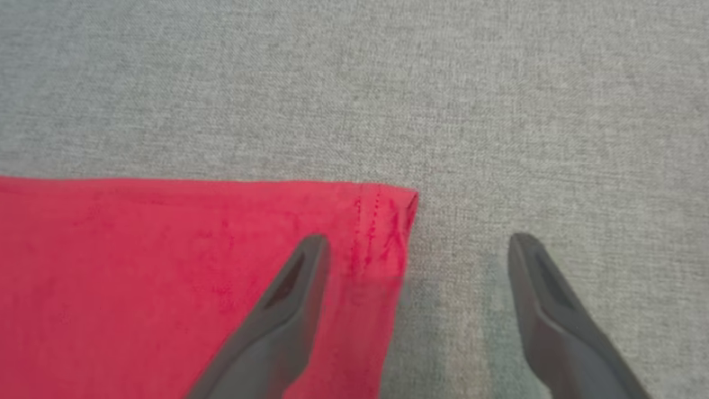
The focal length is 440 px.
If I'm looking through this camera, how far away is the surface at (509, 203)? about 13.0 cm
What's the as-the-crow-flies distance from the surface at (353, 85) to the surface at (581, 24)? about 8.5 cm
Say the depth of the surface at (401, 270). about 12.7 cm
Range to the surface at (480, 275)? about 12.4 cm
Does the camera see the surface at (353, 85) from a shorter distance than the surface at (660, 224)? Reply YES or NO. NO
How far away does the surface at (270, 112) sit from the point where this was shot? about 15.0 cm
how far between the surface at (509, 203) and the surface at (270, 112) about 8.2 cm
